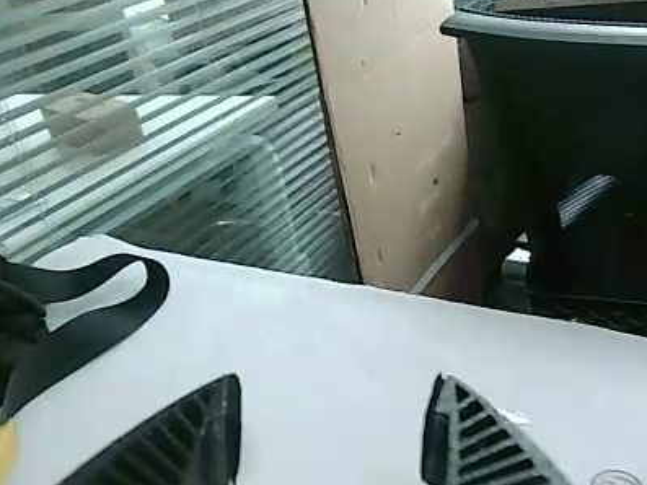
Determine whether the surface at 36,88 is located at a distance greater than 20 in from the camera. Reply YES or NO. YES
Determine whether the surface at 228,326 is located at a distance greater than 10 in from the camera. Reply YES or NO. YES
Determine whether the surface at 501,433 is located at a distance greater than 2 in from the camera. Reply YES or NO. YES
